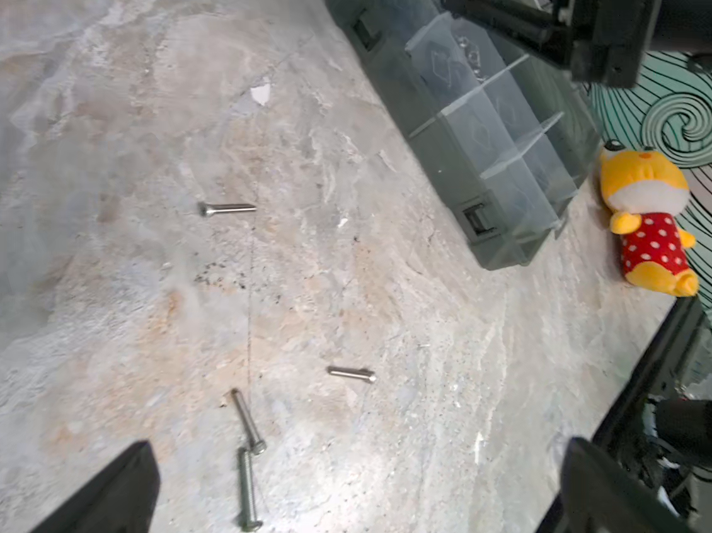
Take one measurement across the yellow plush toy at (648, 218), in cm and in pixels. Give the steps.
Actual size ≈ 17.0 cm
Endpoints: (640, 152), (657, 291)
Size in pixels = sqrt((657 - 640)^2 + (291 - 152)^2) = 140 px
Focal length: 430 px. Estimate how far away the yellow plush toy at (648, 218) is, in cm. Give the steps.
Distance from the camera = focal length * actual size / size in pixels = 430 * 17.0 / 140 = 52.2 cm
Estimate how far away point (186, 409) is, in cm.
23.7
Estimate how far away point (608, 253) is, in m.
0.568
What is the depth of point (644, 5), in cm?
18.1
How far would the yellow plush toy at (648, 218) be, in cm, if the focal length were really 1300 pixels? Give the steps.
Distance from the camera = focal length * actual size / size in pixels = 1300 * 17.0 / 140 = 157.9 cm
